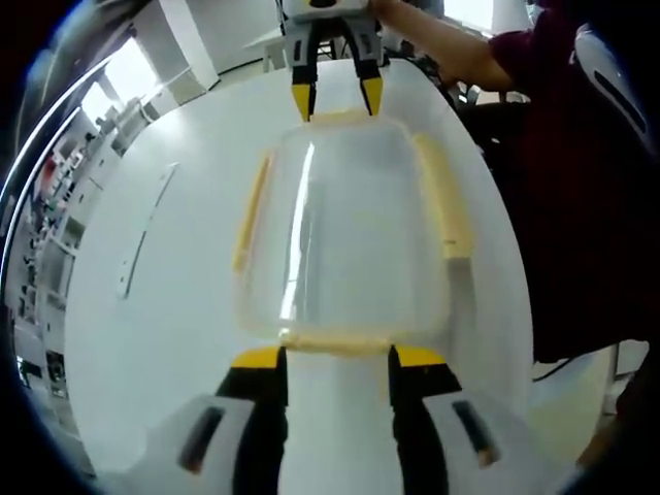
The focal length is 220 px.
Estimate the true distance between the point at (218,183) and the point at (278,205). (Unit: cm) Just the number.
13.4
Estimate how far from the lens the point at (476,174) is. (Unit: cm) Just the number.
24.2
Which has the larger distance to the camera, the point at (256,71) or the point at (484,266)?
point at (256,71)
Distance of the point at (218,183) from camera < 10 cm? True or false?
false
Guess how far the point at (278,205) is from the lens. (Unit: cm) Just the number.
25.8
